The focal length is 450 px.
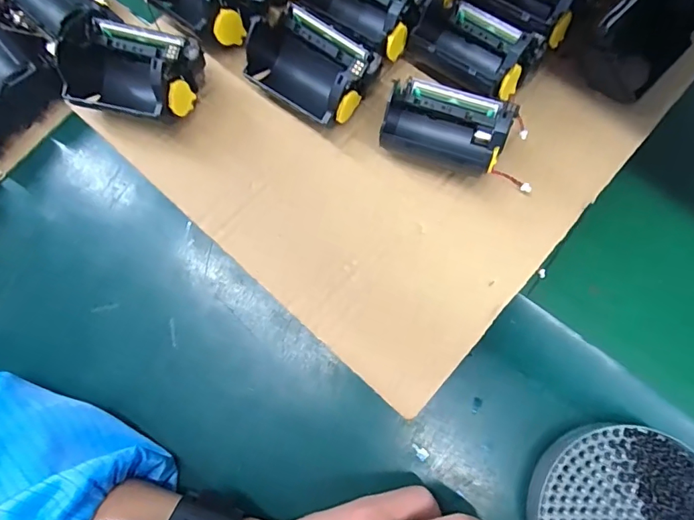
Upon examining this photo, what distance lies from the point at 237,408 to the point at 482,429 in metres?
0.164

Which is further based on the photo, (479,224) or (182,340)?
(182,340)

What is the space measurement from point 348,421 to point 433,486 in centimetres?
6.8

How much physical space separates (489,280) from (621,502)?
15.9 cm

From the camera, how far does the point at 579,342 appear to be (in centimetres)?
29.8

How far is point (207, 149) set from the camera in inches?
11.35

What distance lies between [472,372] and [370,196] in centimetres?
13.5

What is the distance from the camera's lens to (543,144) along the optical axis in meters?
0.294

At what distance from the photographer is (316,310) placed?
25.9 cm

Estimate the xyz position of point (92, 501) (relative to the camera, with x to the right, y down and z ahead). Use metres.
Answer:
(-0.136, 0.129, 0.236)

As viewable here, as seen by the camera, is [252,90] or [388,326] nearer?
[388,326]

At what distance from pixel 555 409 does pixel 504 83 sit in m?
0.209

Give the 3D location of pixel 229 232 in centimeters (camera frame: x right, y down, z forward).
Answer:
(-7.1, -1.6, 27.2)

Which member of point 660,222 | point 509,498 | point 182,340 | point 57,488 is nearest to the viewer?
point 57,488

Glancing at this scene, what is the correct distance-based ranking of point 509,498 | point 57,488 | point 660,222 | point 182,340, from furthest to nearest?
point 660,222, point 182,340, point 509,498, point 57,488

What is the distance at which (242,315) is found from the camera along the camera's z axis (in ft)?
1.037

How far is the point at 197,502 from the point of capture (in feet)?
0.828

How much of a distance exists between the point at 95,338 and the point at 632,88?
1.285 ft

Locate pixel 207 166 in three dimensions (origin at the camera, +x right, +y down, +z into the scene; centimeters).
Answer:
(-8.6, -5.8, 28.3)

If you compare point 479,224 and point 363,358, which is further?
point 479,224

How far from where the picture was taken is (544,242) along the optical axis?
10.88 inches

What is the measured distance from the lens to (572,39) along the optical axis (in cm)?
31.2

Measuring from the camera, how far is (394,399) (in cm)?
24.7
